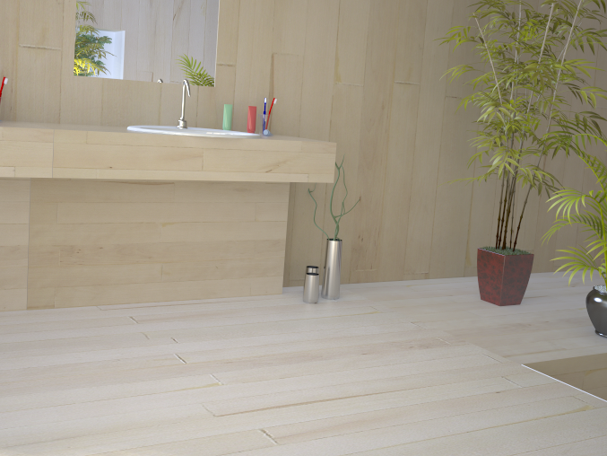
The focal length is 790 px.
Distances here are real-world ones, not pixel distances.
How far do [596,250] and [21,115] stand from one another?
3.68 m

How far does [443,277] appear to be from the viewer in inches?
181

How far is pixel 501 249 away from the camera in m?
4.04

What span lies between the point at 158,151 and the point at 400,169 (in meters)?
1.65

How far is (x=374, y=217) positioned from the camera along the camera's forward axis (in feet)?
14.0

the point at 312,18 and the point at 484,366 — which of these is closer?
the point at 484,366

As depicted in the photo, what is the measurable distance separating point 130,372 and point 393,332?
3.91 feet

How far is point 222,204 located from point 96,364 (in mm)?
1165

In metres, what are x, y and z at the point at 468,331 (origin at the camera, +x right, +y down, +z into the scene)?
(0.72, 0.45, 3.48)

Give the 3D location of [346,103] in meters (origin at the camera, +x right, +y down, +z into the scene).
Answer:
(0.22, -0.64, 4.07)

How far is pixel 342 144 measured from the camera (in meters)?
4.10

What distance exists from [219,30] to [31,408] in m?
2.01

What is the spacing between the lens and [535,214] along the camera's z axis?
16.0ft

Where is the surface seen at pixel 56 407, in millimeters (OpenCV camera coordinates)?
(-718, 523, 2328)

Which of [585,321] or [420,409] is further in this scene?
[585,321]

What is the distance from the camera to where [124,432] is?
7.21 feet

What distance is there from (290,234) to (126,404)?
1.78 meters

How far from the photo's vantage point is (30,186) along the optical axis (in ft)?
10.6

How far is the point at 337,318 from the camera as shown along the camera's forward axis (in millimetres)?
3544

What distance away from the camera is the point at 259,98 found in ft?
12.5

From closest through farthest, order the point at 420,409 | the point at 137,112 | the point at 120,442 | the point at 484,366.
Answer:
the point at 120,442, the point at 420,409, the point at 484,366, the point at 137,112

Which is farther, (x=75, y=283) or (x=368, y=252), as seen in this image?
(x=368, y=252)

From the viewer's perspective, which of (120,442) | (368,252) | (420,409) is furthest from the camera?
(368,252)
